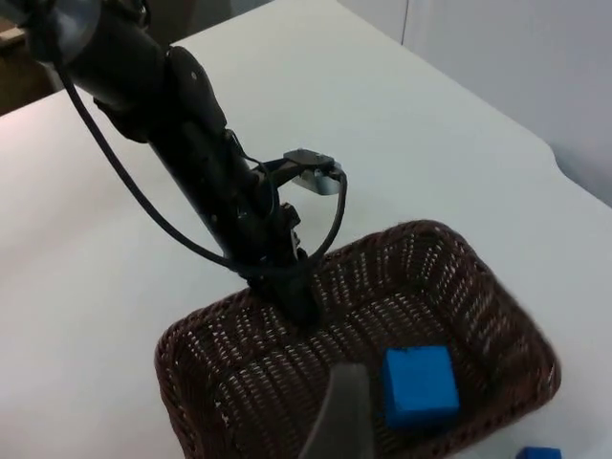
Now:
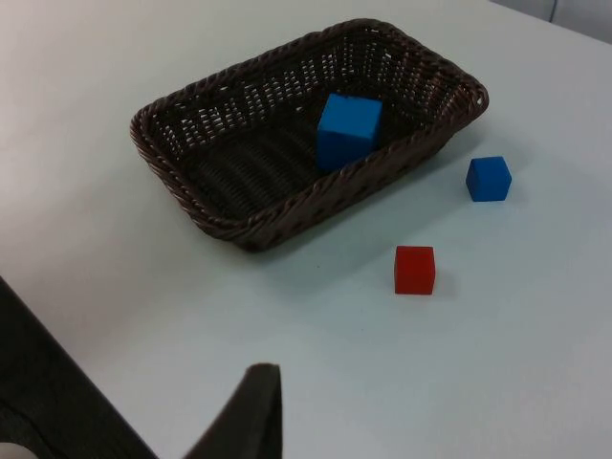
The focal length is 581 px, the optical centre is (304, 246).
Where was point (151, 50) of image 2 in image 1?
hidden
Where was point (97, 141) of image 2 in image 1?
[125, 313]
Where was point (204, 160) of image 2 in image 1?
[233, 369]
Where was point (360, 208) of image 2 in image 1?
out of view
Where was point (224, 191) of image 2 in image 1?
[249, 420]
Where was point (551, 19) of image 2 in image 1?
out of view
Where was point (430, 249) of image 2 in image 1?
out of view
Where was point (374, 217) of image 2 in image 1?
out of view
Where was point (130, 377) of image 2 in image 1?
out of view
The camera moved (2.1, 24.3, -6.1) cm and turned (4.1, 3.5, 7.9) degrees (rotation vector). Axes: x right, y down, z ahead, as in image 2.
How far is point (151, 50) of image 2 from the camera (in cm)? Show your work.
Match in image 1: hidden, so can't triangulate
Depth by eye ≈ 73.0 cm
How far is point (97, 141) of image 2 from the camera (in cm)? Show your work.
Match in image 1: (125, 313)
Lens distortion: small
Corrected for the turn = (125, 313) rotated by (-4.1, -3.5, -7.9) degrees = (97, 385)
Parallax in y = 385 − 141 = 244 px
Pixels from centre = 385 − 246 = 139 px
Depth = (focal length × move down − pixels from centre × move ahead) ÷ parallax = (581 × 24.3 − 139 × (-6.1)) ÷ 244 = (14118.3 − (-847.9)) ÷ 244 = 14966.2 ÷ 244 = 61.3 cm
